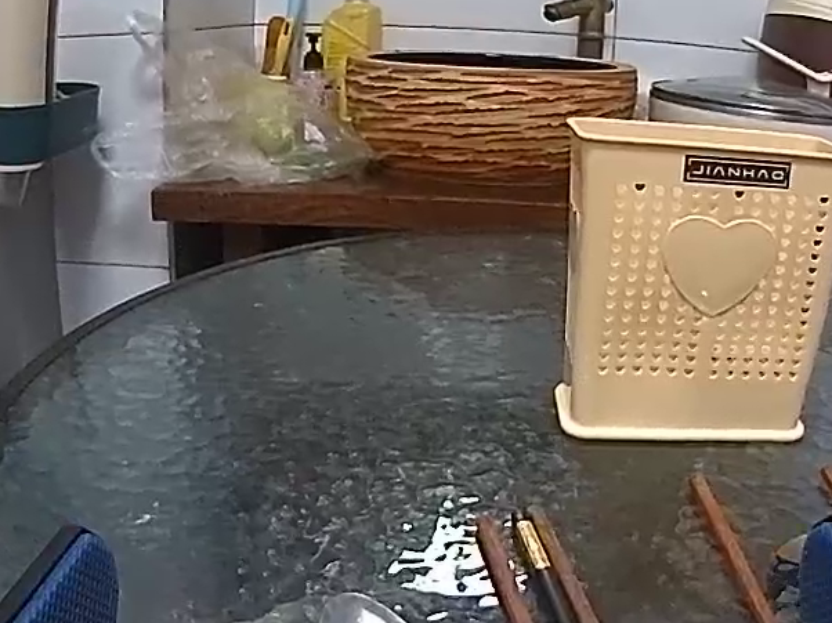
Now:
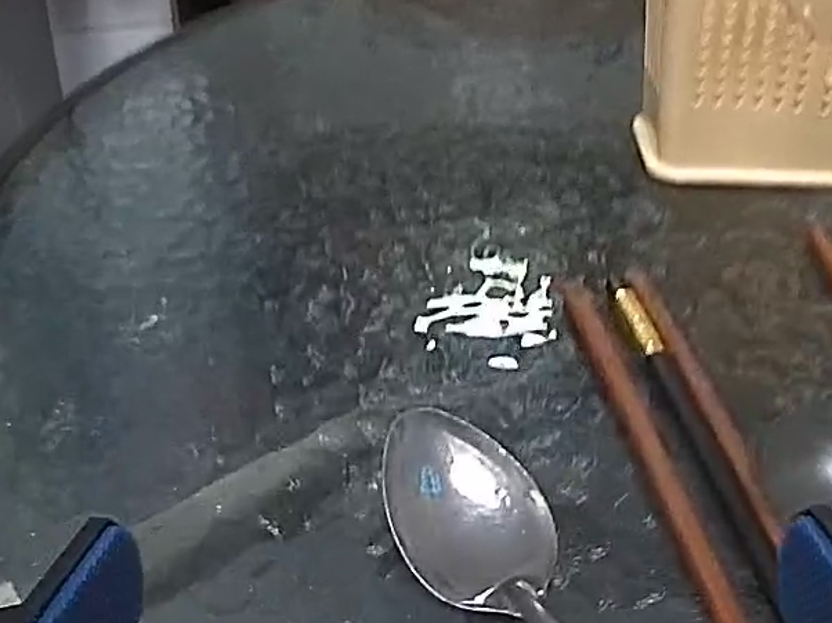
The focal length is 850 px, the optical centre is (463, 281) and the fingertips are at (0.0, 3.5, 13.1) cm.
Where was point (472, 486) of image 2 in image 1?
out of view
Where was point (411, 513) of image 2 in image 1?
out of view
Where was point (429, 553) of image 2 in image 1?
out of view
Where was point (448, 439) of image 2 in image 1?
[367, 616]
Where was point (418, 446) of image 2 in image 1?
[344, 618]
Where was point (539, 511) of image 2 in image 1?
out of view
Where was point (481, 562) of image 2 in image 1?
out of view
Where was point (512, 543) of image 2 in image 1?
out of view
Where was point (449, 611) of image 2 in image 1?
out of view
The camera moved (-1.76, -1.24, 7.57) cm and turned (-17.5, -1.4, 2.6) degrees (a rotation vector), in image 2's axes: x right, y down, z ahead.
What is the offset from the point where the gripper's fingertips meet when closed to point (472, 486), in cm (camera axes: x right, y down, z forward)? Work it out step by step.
Match in image 1: out of view, so can't triangulate
Depth by eye ≈ 19.2 cm
Right of the camera = (x − centre x) × depth ÷ focal length = (472 − 463) × 19.2 ÷ 850 = 0.2 cm
Down from the camera = (y − centre y) × depth ÷ focal length = (486 − 281) × 19.2 ÷ 850 = 4.6 cm
Offset = (right, down, depth) − fingertips = (0.2, 4.6, 19.2) − (0.0, 3.5, 13.1) = (0.2, 1.1, 6.1) cm
Between the fingers? no
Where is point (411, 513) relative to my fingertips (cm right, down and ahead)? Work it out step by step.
Match in image 1: out of view, so can't triangulate
Depth by eye ≈ 19.6 cm
Right of the camera ≈ -1.2 cm
Down from the camera ≈ 5.5 cm
Offset = (right, down, depth) − fingertips = (-1.2, 5.5, 19.6) − (0.0, 3.5, 13.1) = (-1.2, 2.0, 6.5) cm
Between the fingers? no
